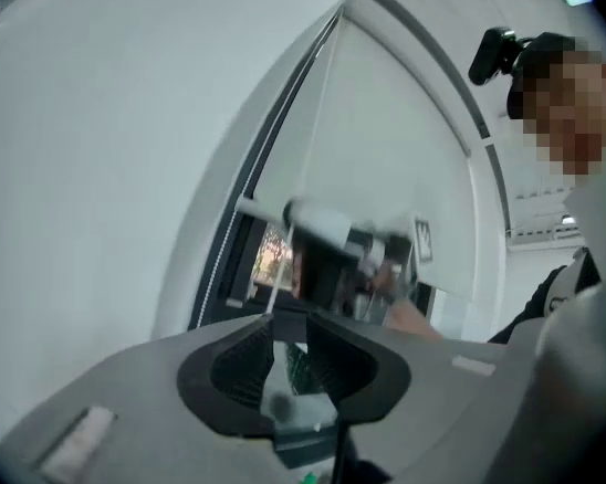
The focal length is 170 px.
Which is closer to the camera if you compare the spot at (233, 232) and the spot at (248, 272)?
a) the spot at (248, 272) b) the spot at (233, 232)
b
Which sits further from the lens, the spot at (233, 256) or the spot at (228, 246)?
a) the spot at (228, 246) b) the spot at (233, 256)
b
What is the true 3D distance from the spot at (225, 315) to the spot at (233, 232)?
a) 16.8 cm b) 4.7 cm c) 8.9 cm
a
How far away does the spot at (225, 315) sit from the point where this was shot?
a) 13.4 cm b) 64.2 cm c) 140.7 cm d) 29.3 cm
d
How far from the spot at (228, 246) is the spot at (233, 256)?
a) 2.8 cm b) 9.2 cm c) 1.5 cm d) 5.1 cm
d
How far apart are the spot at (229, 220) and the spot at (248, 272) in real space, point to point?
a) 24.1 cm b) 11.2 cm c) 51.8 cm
b
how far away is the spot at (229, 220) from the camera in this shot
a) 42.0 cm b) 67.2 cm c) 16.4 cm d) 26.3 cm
d
